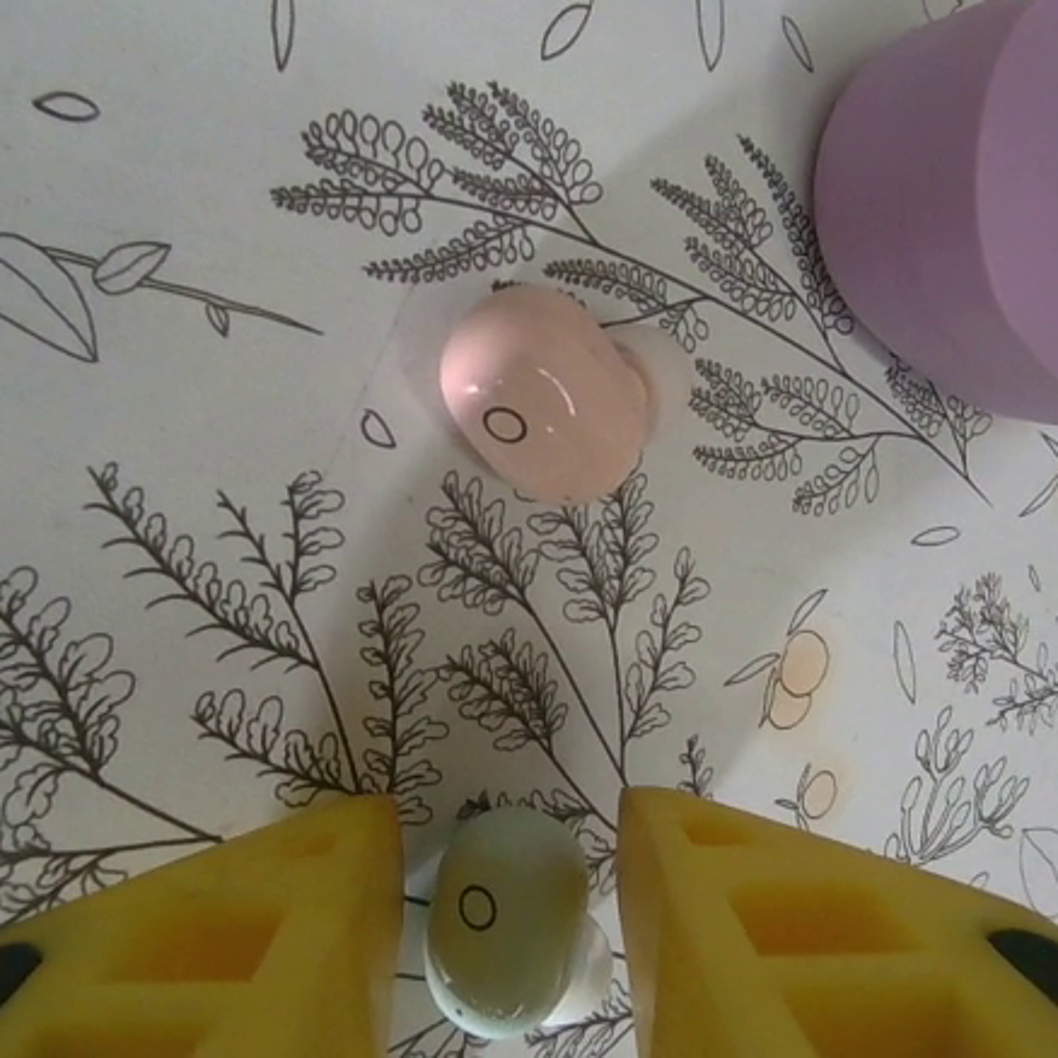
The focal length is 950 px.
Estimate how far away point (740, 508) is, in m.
0.11
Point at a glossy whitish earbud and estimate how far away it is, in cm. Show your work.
Position in the image: (506, 936)
Edges: (424, 945), (588, 903)
Size in the image = √((588 - 424)² + (945 - 903)²) = 169 px
True size ≈ 1.7 cm
Distance = focal length · true size / size in the image = 950 · 1.7 / 169 = 9.6 cm
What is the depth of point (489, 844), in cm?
9.1
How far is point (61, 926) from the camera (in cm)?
6.6
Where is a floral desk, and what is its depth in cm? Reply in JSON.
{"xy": [85, 626], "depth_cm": 7.7}
